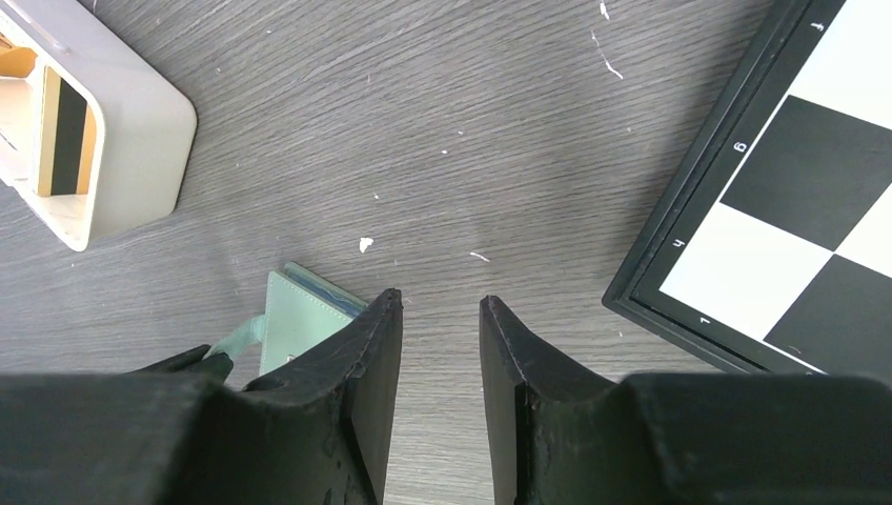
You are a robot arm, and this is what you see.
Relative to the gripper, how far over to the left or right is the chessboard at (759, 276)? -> Right 10.4 cm.
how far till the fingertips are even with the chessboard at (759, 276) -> 0.6 cm.
